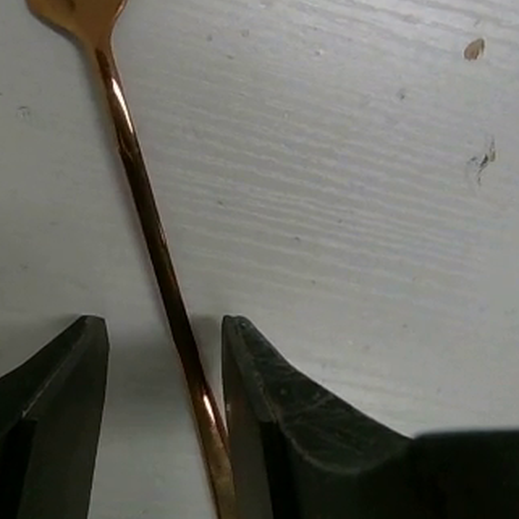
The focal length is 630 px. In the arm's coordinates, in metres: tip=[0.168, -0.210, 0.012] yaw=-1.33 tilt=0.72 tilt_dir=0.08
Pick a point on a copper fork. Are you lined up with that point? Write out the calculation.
Copper fork: at (131, 162)
Going straight down, the gripper lands at: (158, 317)
Offset right in the image: about -0.006 m
Offset up in the image: about 0.037 m
Image right, in the arm's axes = (cos(yaw), sin(yaw)) = (cos(-1.33), sin(-1.33)) = (0.238, -0.971)
Image up, in the arm's axes = (-sin(yaw), cos(yaw)) = (0.971, 0.238)
Move = offset right * image right + offset up * image up = -0.006 * (0.238, -0.971) + 0.037 * (0.971, 0.238) = (0.034, 0.015) m
Target = tip + move = (0.168, -0.210) + (0.034, 0.015) = (0.202, -0.195) m
Length of the move = sqrt(0.034^2 + 0.015^2) = 0.037 m
Lined up (within 0.02 m)? 0.037 >= 0.02, so no
